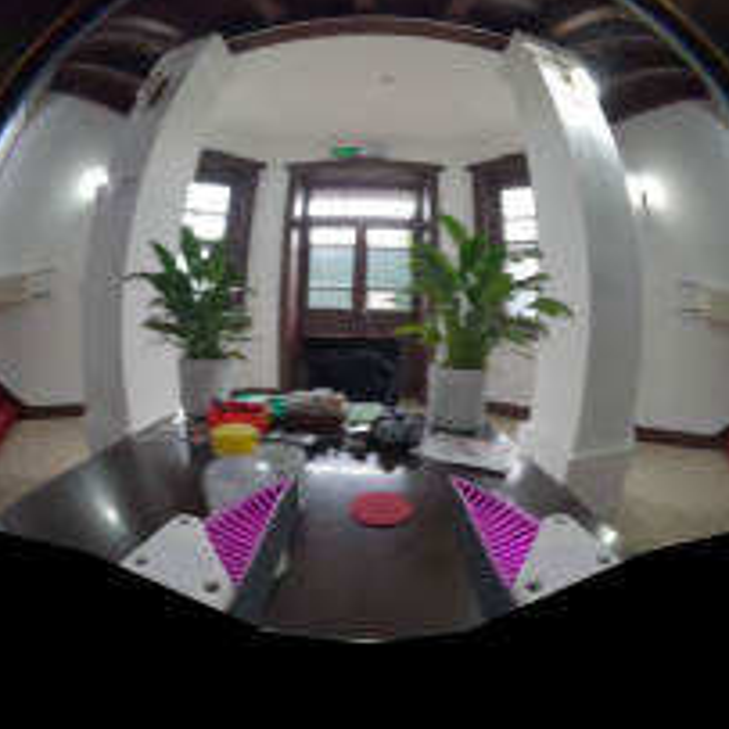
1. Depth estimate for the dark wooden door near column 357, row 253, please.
3784 mm
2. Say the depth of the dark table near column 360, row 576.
278 mm
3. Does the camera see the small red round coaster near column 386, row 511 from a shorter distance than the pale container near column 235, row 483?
no
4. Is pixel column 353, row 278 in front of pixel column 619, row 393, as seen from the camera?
no
